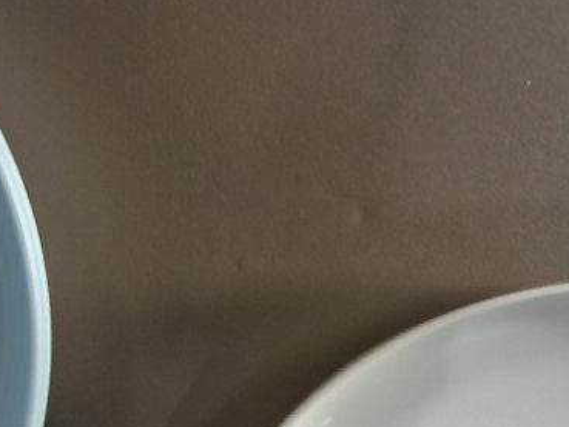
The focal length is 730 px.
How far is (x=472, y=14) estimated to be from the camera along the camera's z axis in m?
0.16

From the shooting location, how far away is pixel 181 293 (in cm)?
15.7

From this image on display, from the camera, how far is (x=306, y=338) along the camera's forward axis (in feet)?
0.53

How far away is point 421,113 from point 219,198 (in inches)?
1.88

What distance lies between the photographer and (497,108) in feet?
0.54

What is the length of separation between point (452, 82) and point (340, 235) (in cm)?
4.1

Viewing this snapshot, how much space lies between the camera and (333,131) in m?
0.16

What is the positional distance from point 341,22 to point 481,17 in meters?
0.03

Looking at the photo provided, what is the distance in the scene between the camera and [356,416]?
15.7 cm

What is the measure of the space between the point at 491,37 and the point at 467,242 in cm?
4.5

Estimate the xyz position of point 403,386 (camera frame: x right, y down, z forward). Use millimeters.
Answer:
(26, 37, 157)

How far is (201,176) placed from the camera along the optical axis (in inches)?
6.11

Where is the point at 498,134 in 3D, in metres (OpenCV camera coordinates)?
(0.047, -0.017, 0.164)

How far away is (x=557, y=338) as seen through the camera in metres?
0.16

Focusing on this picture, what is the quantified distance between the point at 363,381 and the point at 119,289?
56 mm

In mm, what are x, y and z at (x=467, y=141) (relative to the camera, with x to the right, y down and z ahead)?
(40, -16, 163)

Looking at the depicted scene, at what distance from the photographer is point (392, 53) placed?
15.8cm

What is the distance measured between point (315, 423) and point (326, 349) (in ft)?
0.06
